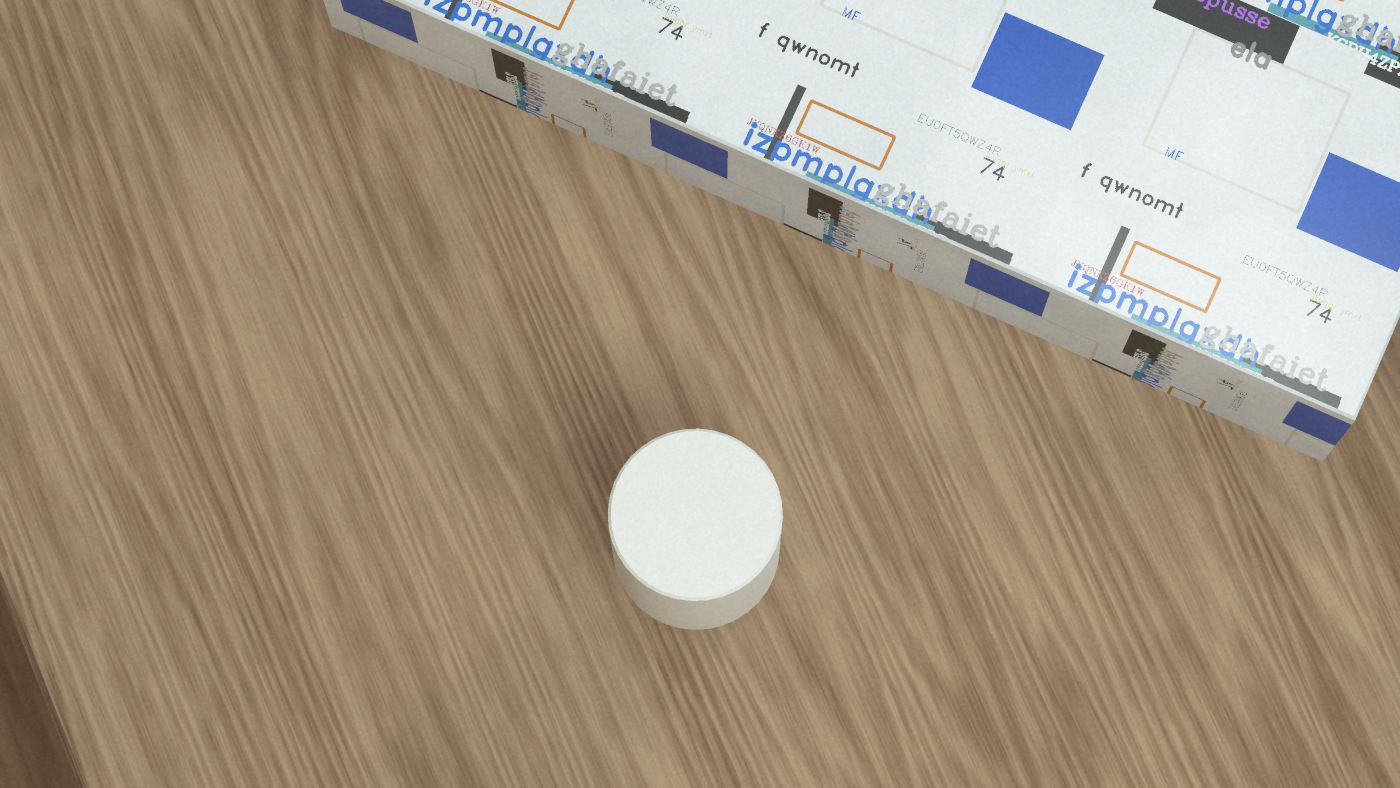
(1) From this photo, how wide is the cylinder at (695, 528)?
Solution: roughly 44 millimetres
